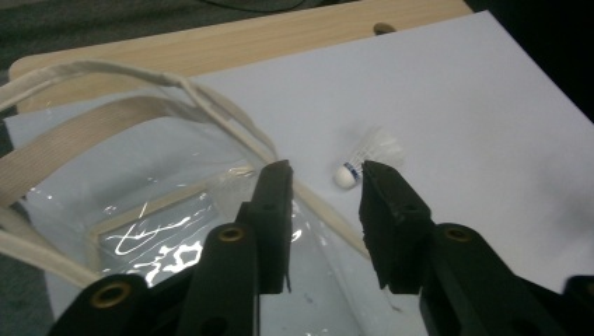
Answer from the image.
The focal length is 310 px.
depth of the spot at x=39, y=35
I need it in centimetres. approx. 109.6 centimetres
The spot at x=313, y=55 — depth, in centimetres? approx. 44.6 centimetres
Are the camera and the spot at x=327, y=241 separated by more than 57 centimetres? no
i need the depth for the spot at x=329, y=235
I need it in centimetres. approx. 34.4 centimetres
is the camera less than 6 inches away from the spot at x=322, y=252 no
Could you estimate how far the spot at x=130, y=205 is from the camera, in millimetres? approx. 305 millimetres
